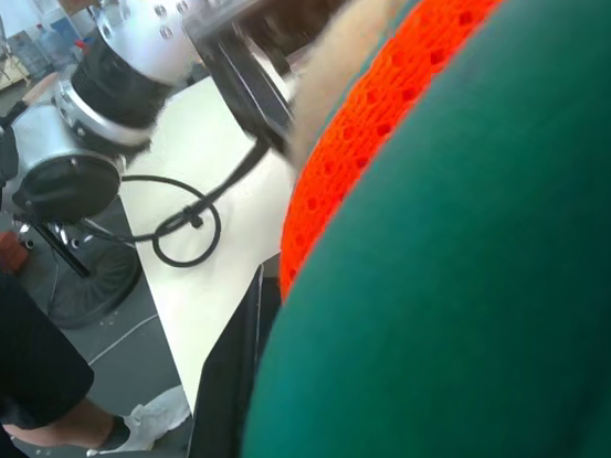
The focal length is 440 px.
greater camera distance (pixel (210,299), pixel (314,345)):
Pixel (210,299).
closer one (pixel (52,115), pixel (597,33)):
Pixel (597,33).
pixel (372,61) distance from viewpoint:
67mm.
